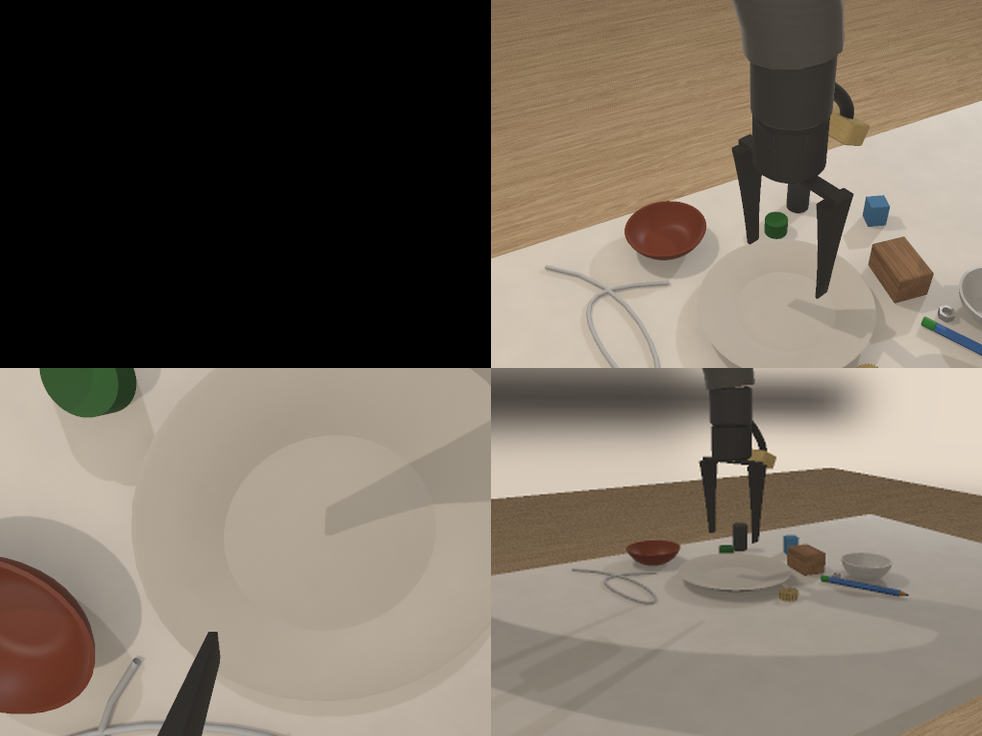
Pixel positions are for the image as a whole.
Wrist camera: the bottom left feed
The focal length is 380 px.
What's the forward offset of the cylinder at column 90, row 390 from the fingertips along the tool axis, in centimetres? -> 5.4 cm.
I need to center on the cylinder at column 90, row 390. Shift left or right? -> Left.
